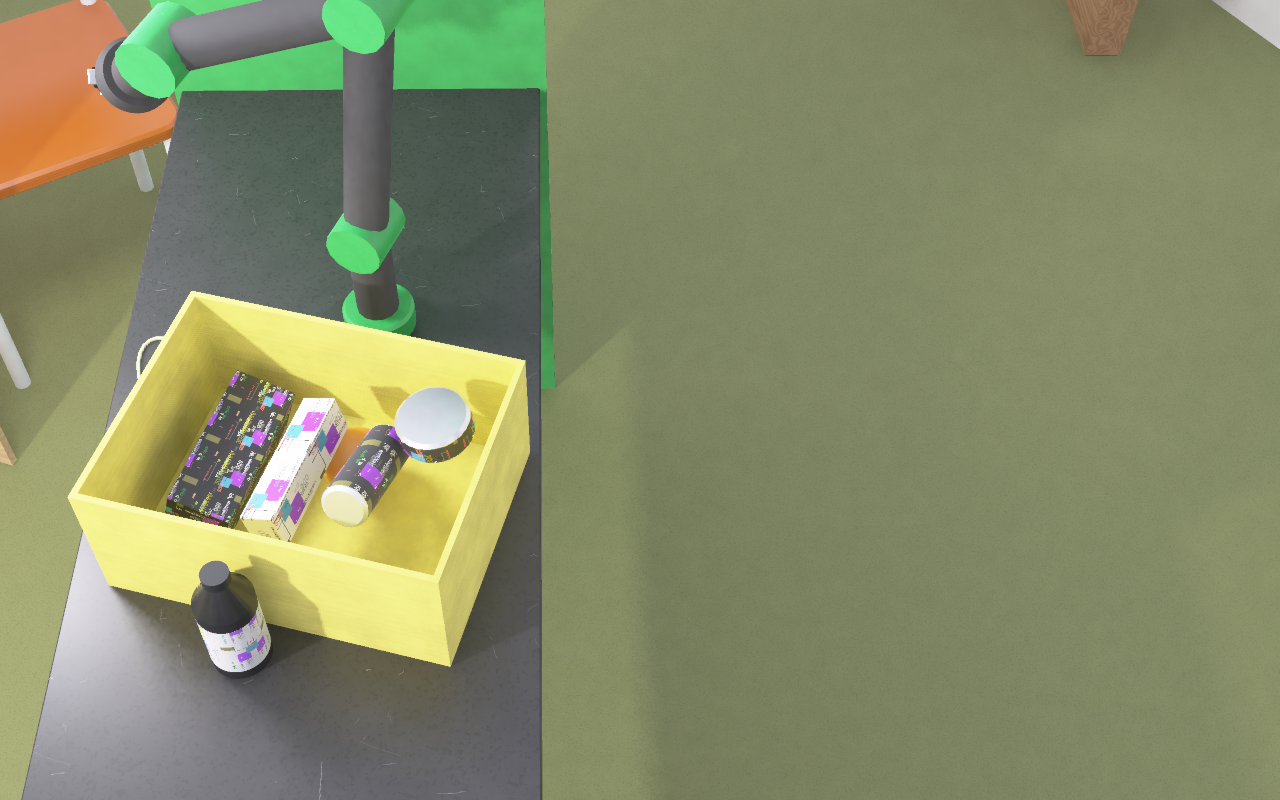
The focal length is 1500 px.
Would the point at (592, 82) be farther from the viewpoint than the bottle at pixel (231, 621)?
yes
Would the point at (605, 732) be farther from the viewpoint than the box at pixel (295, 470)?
yes
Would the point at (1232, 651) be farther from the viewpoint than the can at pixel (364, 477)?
yes
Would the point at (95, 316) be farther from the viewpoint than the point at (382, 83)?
yes
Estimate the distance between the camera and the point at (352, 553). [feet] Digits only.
5.6
